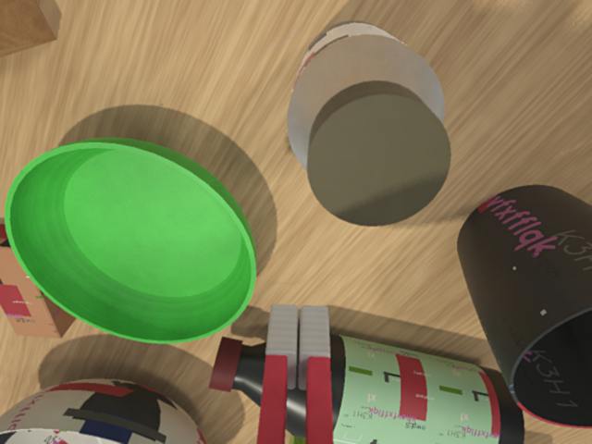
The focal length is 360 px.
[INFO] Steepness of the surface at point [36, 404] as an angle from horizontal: 79°
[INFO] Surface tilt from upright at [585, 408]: 1°
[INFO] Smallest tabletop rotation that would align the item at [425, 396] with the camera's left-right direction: 14°
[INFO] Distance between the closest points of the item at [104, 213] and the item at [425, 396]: 0.009 meters
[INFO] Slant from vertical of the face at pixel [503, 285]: 3°
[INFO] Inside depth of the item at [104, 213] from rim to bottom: 0.026 meters
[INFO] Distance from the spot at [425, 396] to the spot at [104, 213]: 0.204 meters
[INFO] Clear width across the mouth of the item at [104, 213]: 0.119 meters
